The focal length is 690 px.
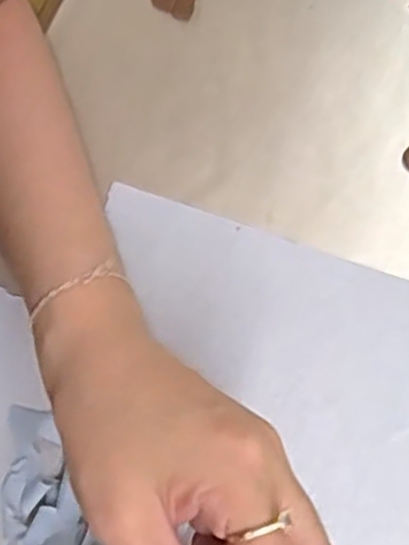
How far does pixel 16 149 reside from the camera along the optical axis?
1.010 ft

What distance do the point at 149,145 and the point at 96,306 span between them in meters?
0.162

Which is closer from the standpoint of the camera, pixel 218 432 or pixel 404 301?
pixel 218 432

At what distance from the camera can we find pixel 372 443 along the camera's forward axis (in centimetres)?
38.2

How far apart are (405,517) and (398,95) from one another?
23.2 cm

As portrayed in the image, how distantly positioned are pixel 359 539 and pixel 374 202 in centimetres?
17.6

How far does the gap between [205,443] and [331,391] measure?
0.161 meters

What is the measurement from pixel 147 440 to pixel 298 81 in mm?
253

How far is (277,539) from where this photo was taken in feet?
0.763

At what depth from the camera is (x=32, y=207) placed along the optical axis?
0.298 metres

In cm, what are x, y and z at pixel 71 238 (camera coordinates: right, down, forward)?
(-5.5, -1.6, 29.7)

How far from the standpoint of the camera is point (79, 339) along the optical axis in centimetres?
27.2

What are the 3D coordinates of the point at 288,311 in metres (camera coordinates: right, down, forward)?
(0.047, 0.019, 0.392)

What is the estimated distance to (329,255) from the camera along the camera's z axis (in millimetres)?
400

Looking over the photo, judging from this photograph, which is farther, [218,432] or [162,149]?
[162,149]

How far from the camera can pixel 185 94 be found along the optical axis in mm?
423

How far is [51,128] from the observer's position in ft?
1.058

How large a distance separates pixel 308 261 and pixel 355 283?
2.9cm

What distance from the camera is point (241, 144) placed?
1.354 feet

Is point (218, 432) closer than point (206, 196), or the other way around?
point (218, 432)

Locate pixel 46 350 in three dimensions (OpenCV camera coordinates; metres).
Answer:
(-0.059, 0.027, 0.274)
